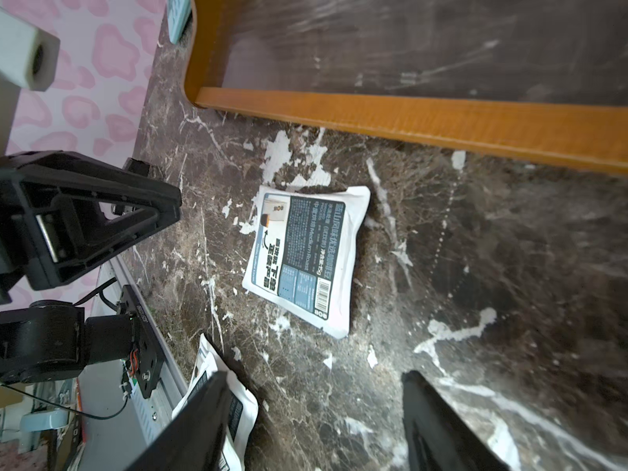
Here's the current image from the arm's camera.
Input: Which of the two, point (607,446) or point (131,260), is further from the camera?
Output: Point (131,260).
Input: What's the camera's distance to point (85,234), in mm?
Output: 159 millimetres.
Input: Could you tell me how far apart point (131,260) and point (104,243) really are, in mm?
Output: 403 millimetres.
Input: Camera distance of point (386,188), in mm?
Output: 174 millimetres.
